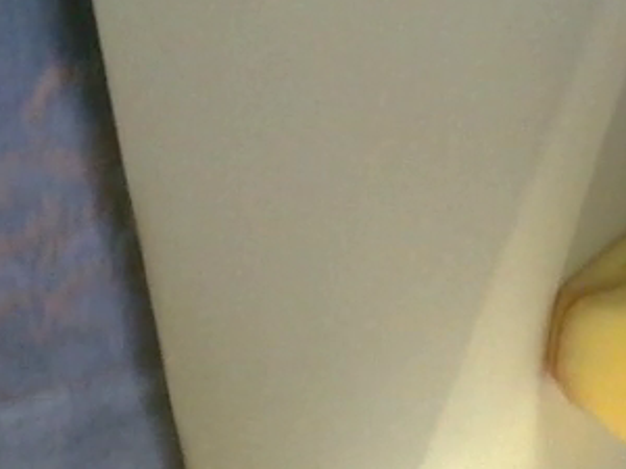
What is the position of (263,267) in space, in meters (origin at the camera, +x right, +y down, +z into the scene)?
(-0.005, 0.003, 0.077)

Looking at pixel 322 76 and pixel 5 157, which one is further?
pixel 322 76

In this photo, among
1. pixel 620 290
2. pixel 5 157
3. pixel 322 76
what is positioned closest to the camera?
pixel 5 157

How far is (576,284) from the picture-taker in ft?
0.39

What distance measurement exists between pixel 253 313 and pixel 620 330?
58 mm

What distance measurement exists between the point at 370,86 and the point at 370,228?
0.57 inches

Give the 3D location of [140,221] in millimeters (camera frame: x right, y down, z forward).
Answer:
(-14, -1, 66)

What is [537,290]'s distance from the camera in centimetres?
11.5

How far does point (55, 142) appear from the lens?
0.06 metres

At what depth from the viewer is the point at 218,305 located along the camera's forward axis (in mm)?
73

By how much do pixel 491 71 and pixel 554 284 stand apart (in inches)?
1.42

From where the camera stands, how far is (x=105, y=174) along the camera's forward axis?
0.209 feet

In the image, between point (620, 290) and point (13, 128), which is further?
point (620, 290)

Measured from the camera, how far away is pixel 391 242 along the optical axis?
9.0 cm

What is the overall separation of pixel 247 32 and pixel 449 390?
5.3cm

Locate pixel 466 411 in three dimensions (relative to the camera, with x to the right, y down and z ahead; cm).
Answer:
(2.0, 2.4, 10.6)

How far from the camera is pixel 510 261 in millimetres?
109

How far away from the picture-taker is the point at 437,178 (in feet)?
0.31

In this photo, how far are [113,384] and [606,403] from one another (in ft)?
0.25

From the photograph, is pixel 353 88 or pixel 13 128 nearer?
pixel 13 128

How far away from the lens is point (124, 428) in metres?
0.07

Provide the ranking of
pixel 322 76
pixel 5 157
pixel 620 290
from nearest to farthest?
1. pixel 5 157
2. pixel 322 76
3. pixel 620 290
